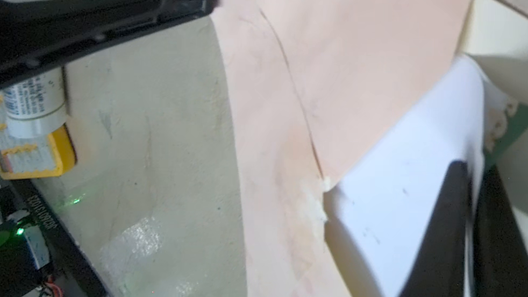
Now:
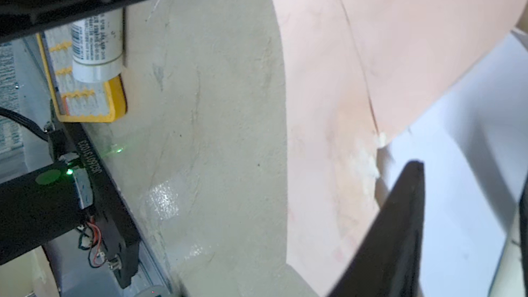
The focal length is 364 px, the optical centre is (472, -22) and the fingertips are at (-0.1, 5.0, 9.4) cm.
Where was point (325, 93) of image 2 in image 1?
[271, 137]
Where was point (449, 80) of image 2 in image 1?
[388, 122]
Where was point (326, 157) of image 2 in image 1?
[276, 201]
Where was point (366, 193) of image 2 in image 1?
[316, 237]
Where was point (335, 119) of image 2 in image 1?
[282, 163]
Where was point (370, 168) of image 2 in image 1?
[318, 211]
